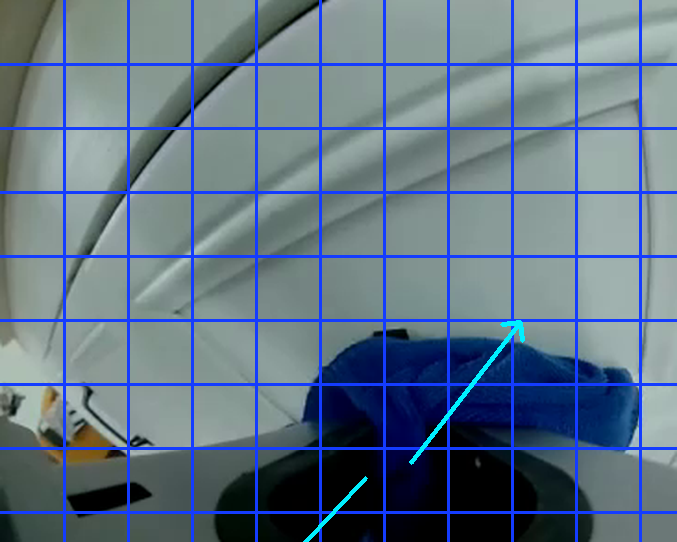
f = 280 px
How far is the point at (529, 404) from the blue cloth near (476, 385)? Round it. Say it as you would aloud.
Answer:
Two centimetres
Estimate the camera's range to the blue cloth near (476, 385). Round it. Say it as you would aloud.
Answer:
Nine centimetres
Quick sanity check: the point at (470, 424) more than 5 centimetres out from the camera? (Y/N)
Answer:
Y
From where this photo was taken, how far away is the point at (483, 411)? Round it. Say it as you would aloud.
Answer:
Nine centimetres
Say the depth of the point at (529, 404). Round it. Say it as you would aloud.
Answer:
Eight centimetres
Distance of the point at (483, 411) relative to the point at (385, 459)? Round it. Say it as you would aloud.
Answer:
Four centimetres
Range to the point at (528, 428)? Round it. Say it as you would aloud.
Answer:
Eight centimetres
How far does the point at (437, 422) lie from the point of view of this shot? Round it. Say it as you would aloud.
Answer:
Nine centimetres
